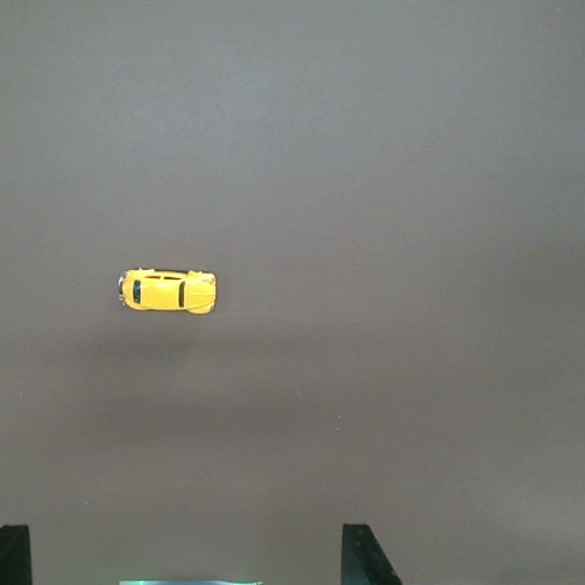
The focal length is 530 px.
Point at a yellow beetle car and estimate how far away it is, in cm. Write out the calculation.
Position in the image: (149, 289)
Edge pixels: (118, 287), (215, 293)
Apparent size = √((215 - 118)² + (293 - 287)²) = 97 px
Real size ≈ 10.9 cm
Depth = focal length · real size / apparent size = 530 · 10.9 / 97 = 59.6 cm
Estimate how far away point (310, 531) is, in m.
0.700
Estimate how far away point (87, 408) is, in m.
0.649
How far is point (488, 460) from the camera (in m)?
0.676
